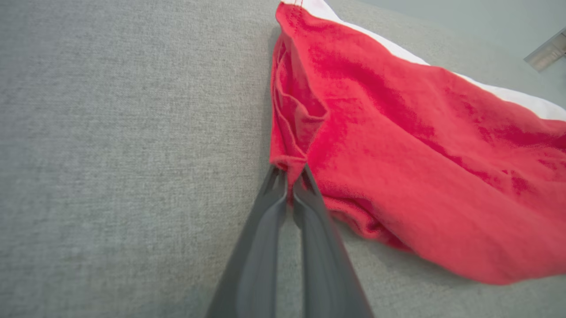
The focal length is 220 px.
Q1. In terms of distance from the camera, by what margin does the spot at pixel column 199, row 71 exceed the spot at pixel column 142, row 294 (centimetres)? Reply in plain English.
A1. The spot at pixel column 199, row 71 is 5.4 centimetres farther back.

Q2. What is the depth value of the spot at pixel column 231, row 190 (centimetres)? Reply in plain English.
A2. Maybe 10.2 centimetres.

Q3. For this image, determine the depth of the spot at pixel column 440, row 61. [centimetres] Reply in plain English.
A3. It's roughly 23.9 centimetres from the lens.

Q4. In this picture, how far from the camera is the spot at pixel column 162, row 220 (centimetres)? Reply in plain English.
A4. Maybe 8.9 centimetres.

